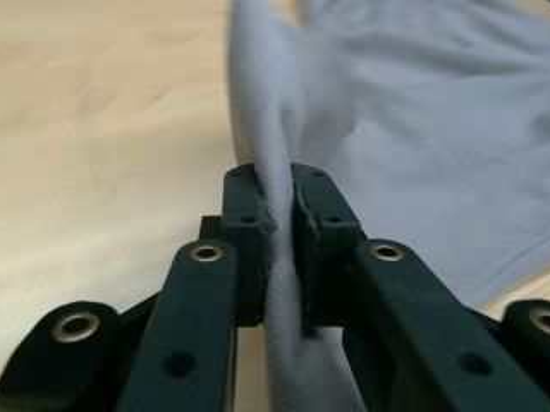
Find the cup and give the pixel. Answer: no cup in this image
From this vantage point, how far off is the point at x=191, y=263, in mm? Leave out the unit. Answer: 73
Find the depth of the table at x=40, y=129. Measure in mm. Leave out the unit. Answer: 213
